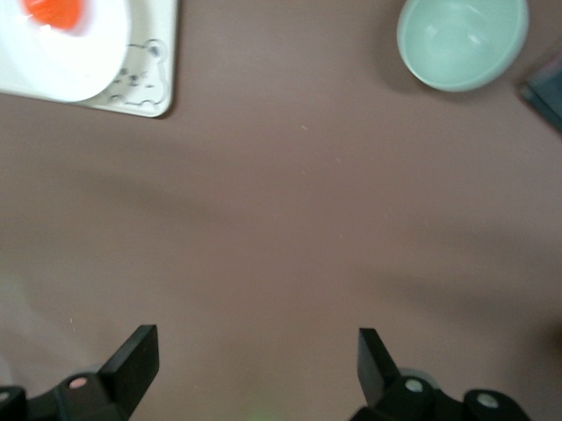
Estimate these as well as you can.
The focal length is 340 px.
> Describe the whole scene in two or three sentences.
A smooth brown surface is seen from above, with most of its middle left clear. At the top left, a white dish holding something orange sits on a pale tray with a cartoon animal drawing, while a light green bowl and part of a dark object are at the top right. Two black gripper fingers reach in from the bottom edge.
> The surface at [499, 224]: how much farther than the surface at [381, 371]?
0.329 metres
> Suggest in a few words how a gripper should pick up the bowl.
Pinch its rim gently, keeping it level.
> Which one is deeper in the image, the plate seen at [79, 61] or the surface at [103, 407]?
the plate seen at [79, 61]
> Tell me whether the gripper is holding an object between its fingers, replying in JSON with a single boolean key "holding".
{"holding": false}
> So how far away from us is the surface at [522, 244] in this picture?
0.441 metres
